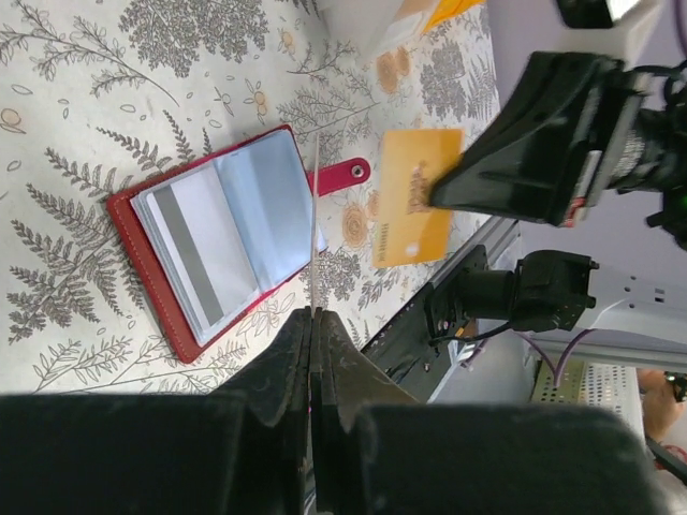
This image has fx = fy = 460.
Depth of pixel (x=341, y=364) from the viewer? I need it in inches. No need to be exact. About 4 inches
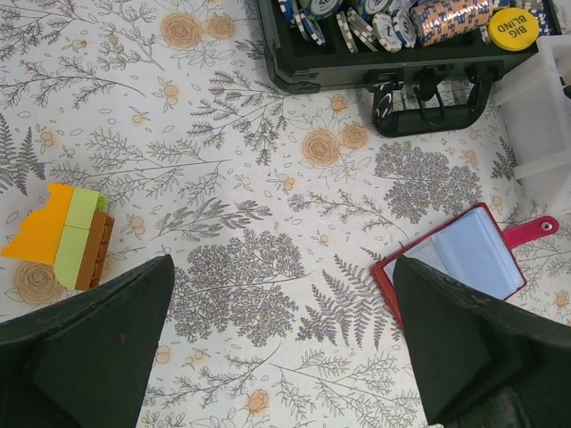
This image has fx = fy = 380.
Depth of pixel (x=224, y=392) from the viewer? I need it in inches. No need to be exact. About 13 inches
